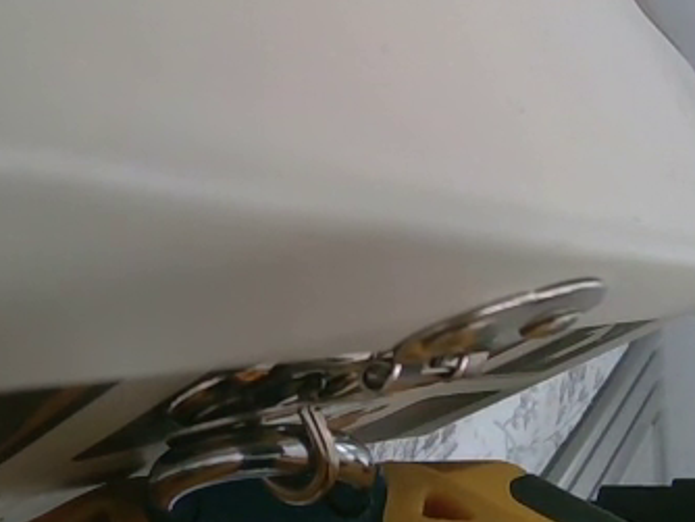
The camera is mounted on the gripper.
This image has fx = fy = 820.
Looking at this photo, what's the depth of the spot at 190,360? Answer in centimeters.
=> About 6.1 cm.
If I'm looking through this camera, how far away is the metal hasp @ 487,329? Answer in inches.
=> About 3.2 in.
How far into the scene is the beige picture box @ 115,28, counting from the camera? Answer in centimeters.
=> About 4.2 cm.
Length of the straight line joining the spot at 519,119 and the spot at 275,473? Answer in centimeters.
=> About 3.9 cm.
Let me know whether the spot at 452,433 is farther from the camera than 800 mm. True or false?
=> False.
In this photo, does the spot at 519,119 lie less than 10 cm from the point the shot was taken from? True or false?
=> True.
